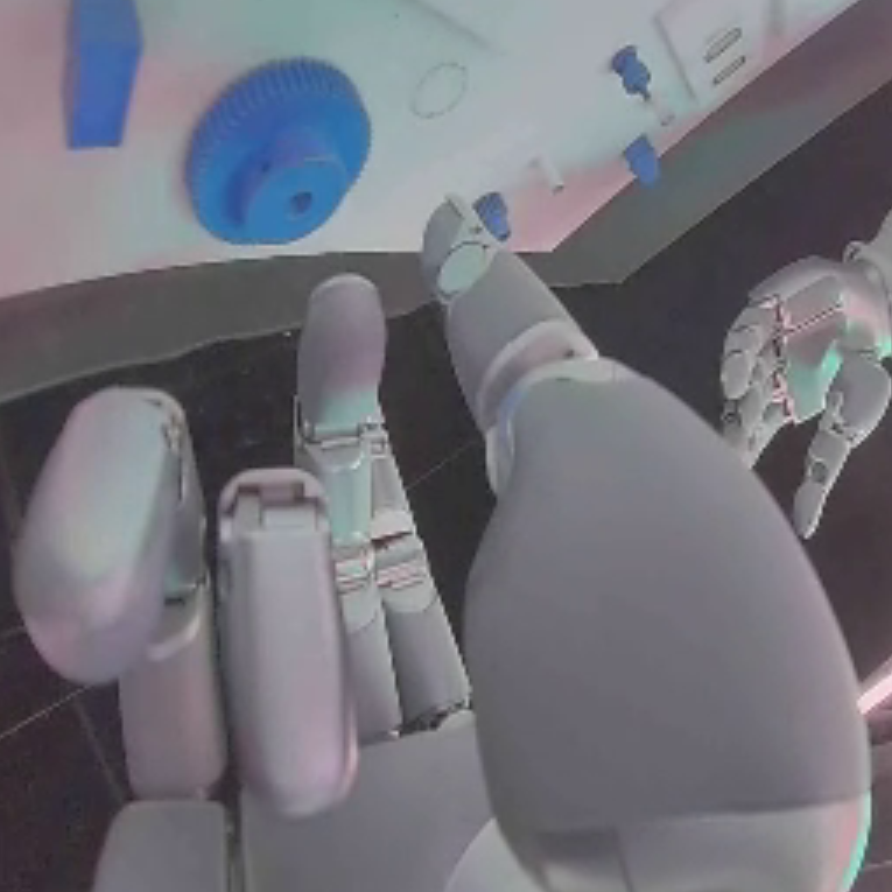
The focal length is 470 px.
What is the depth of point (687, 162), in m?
0.396
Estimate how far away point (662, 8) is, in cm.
17.1
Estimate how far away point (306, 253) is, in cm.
20.8
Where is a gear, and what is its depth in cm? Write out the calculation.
Location: (278, 148)
Edges: (278, 61), (278, 243)
Size in the image = 243 - 61 = 182 px
Real size ≈ 4.7 cm
Distance from the camera = focal length × real size / size in the image = 470 × 4.7 / 182 = 12.1 cm
